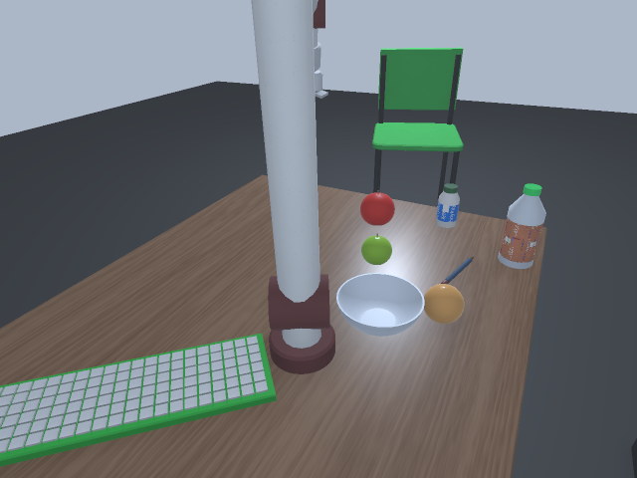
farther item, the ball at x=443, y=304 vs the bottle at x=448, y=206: bottle
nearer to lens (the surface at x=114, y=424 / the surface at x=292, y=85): surface at x=292, y=85
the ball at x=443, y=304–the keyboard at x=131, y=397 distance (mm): 480
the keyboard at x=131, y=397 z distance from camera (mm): 578
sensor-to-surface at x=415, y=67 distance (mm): 2246
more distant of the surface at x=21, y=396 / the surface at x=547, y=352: surface at x=547, y=352
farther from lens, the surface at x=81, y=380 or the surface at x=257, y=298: surface at x=257, y=298
